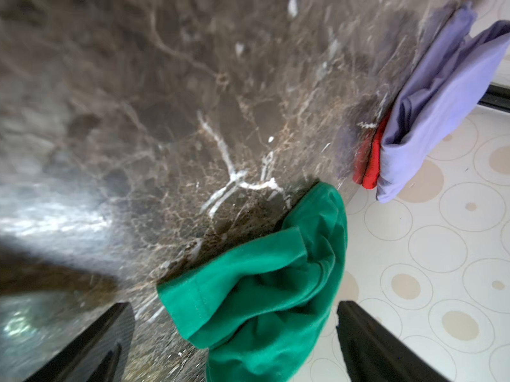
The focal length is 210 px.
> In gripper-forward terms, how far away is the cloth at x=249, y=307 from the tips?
About 39 mm.
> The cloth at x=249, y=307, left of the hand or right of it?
That's right.
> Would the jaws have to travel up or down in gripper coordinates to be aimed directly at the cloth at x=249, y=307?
The gripper should go down.
